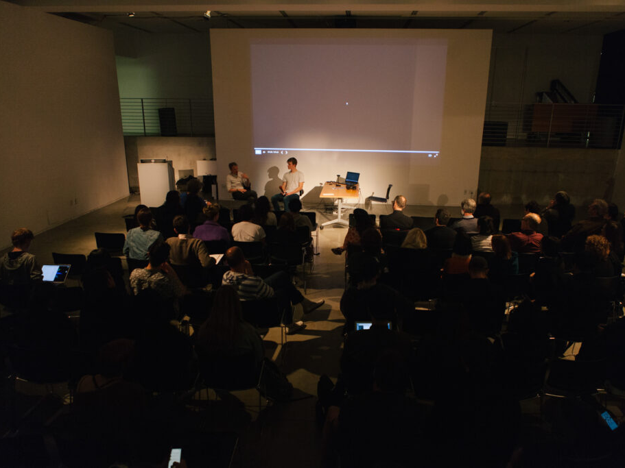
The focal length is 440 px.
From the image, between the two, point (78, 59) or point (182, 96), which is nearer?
point (78, 59)

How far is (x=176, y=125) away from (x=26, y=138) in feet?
20.4

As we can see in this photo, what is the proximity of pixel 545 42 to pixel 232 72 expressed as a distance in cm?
914

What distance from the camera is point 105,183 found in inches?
448

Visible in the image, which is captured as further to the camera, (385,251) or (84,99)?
(84,99)

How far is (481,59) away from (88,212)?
9.91m

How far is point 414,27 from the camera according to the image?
12.3 meters

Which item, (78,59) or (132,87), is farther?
(132,87)

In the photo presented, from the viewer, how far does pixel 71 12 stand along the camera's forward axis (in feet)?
31.7

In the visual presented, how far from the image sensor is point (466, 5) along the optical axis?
807cm

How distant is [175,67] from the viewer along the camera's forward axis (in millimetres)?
13921

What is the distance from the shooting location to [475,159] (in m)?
10.8

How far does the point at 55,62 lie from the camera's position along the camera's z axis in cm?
911

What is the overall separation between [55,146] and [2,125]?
1.54 metres

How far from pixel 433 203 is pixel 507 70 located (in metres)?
5.23

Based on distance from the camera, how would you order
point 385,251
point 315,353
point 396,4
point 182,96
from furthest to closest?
point 182,96 > point 396,4 > point 385,251 > point 315,353

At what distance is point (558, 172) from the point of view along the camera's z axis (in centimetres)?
1123

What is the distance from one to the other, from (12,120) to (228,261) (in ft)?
20.6

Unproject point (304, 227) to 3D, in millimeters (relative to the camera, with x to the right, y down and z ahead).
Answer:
(-102, -96, 6206)

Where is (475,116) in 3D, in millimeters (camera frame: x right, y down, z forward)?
(3949, -2861, 10572)

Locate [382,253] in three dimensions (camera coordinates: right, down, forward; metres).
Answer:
(0.86, 0.24, 5.37)

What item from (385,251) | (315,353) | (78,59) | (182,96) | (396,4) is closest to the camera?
(315,353)

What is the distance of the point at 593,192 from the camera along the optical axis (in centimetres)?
1124
